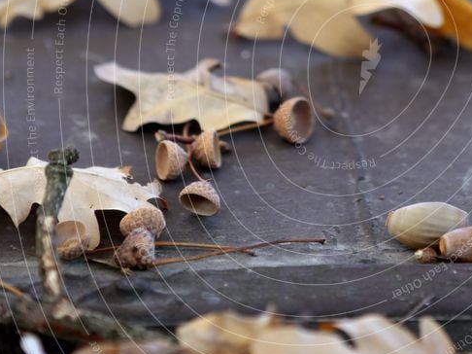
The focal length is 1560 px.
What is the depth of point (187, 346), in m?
0.445
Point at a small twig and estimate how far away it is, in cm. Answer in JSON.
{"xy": [218, 249], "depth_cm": 48.1}
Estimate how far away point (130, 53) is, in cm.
59.7
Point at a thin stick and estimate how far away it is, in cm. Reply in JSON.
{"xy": [51, 220], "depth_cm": 44.7}
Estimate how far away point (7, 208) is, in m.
0.487
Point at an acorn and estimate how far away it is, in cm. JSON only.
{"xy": [423, 223], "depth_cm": 48.9}
